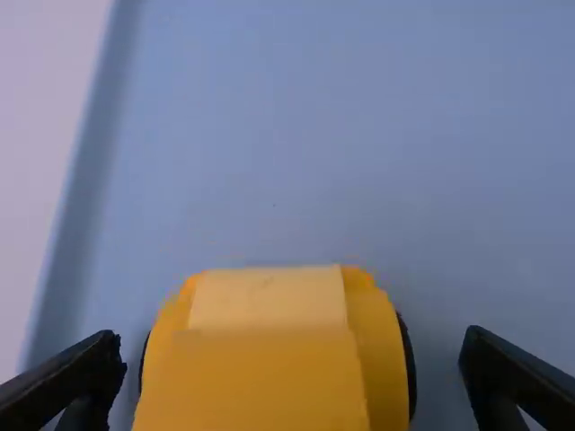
| pixel (256,65) depth (from camera) | 148 mm |
| range pixel (256,65) to pixel (556,350) | 145 mm |
| distance between pixel (493,352) and pixel (254,24) | 154 mm |
| pixel (482,64) depth value | 139 mm |
| pixel (123,196) or pixel (254,24) farther away | pixel (254,24) |
| farther item, pixel (493,352) vs pixel (556,350) | pixel (556,350) |
| distance between pixel (482,64) and pixel (123,196) | 148 mm |
| pixel (544,347) camera distance | 100 mm |
